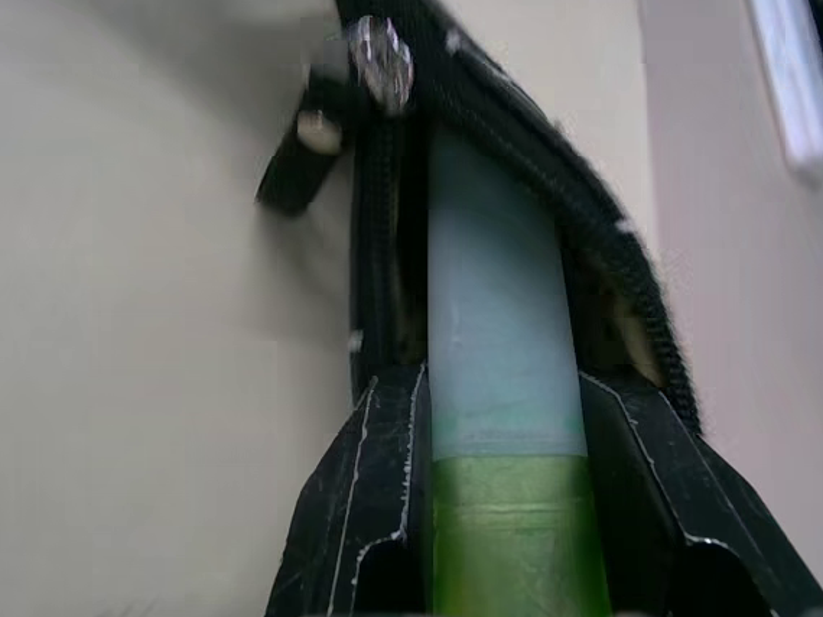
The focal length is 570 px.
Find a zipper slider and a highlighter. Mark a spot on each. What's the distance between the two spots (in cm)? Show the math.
Zipper slider: at (379, 51), depth: about 9.6 cm
Highlighter: at (501, 304), depth: about 9.1 cm
Gap across the image: about 4.8 cm
Depth gap = 9.6 - 9.1 = 0.5 cm
Straight-line distance = sqrt(gap across the image^2 + depth gap^2) = sqrt(4.8^2 + 0.5^2) = 4.8 cm
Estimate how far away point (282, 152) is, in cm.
12.3
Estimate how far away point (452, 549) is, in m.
0.078
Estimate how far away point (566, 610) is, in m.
0.074
